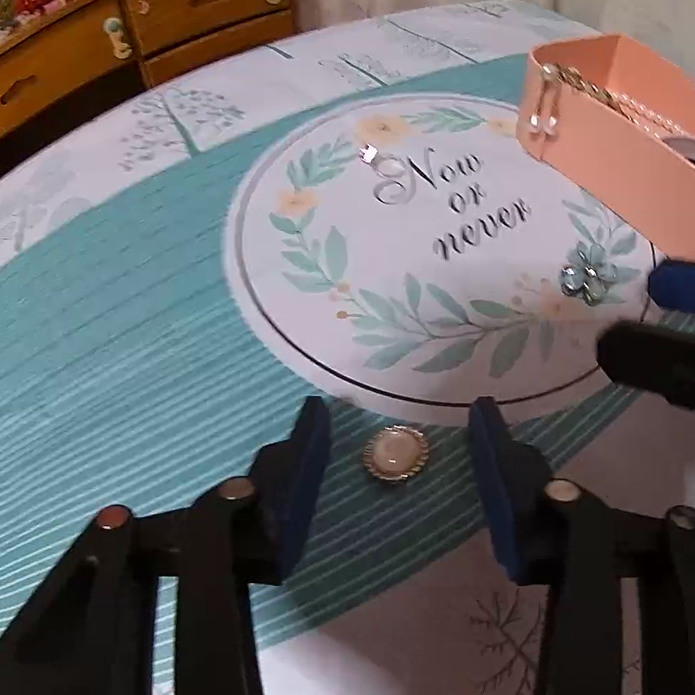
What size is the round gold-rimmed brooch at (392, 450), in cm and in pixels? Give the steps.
True size ≈ 1.7 cm
Endpoints: (376, 434), (417, 475)
Apparent size = √((417 − 376)² + (475 − 434)²) = 58 px
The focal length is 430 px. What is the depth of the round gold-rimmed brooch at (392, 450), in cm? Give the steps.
Distance from the camera = focal length × true size ÷ apparent size = 430 × 1.7 ÷ 58 = 12.6 cm
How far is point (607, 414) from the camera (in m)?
0.128
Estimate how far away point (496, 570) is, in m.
0.102
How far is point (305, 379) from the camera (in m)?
0.138
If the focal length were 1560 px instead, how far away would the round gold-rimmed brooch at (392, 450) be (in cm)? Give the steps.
Distance from the camera = focal length × true size ÷ apparent size = 1560 × 1.7 ÷ 58 = 45.7 cm
